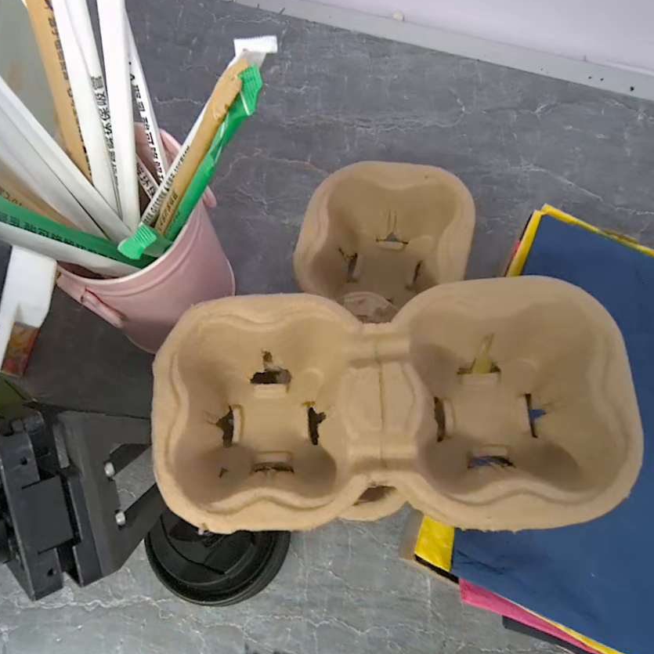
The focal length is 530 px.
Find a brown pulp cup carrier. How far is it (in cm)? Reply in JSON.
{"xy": [522, 355], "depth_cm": 27.0}
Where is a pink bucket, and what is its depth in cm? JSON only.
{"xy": [141, 300], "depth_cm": 30.0}
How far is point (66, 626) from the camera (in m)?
0.346
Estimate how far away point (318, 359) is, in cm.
25.9
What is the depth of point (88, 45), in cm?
25.3
